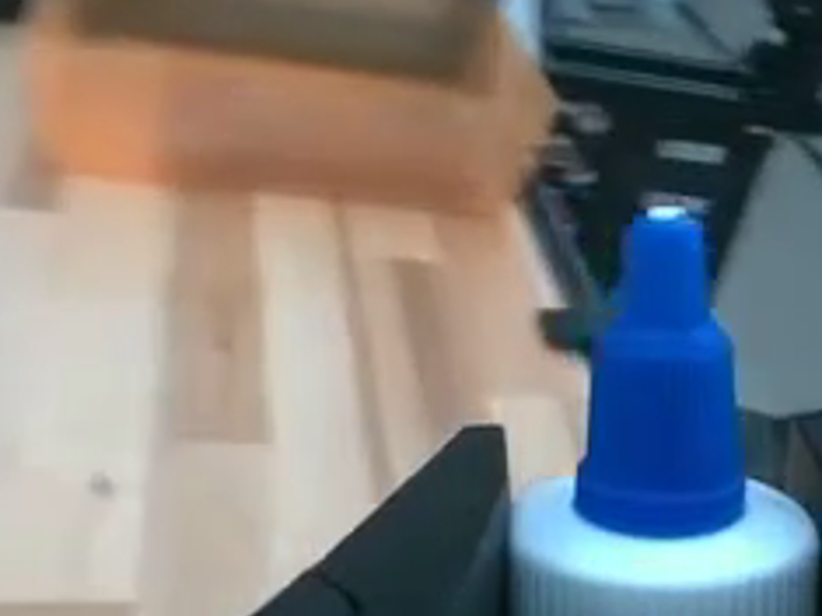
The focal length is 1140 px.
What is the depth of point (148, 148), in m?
0.540
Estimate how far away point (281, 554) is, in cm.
37.1
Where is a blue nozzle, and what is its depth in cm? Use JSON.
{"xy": [662, 470], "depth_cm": 8.9}
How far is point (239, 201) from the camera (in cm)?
55.9
